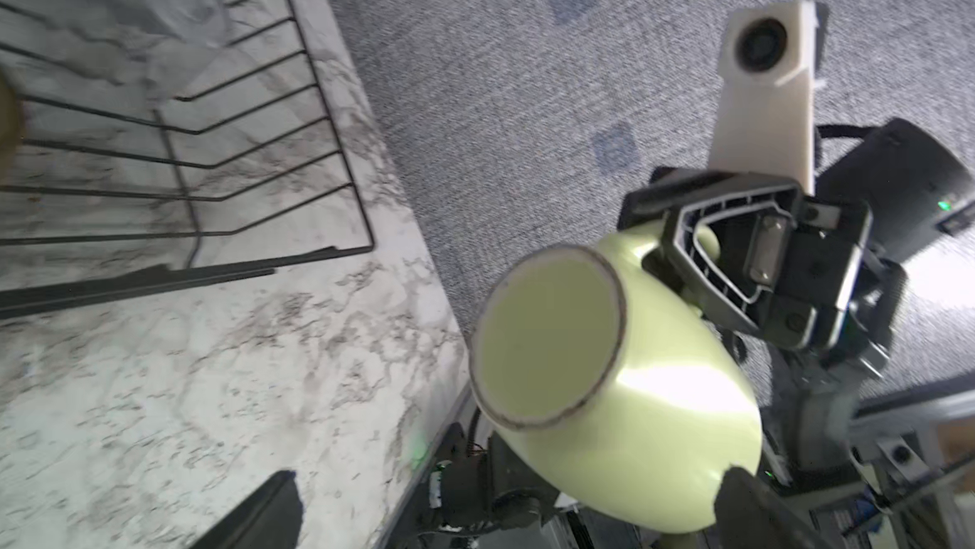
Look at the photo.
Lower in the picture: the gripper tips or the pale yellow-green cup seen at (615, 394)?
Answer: the gripper tips
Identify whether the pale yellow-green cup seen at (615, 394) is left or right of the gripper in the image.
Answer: right
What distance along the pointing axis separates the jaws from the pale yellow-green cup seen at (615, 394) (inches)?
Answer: 1.0 in
